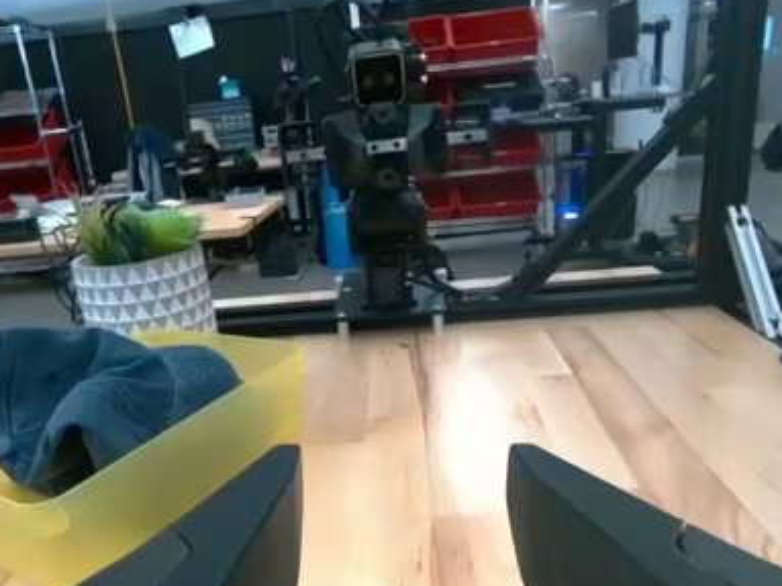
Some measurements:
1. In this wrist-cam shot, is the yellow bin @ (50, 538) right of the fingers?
No.
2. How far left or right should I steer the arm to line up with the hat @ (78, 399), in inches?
Left 6.9 inches.
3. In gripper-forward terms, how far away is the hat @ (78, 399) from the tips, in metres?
0.271 metres.
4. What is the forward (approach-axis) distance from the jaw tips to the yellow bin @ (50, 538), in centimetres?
20.8 centimetres.
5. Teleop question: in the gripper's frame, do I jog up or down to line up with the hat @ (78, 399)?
Down.
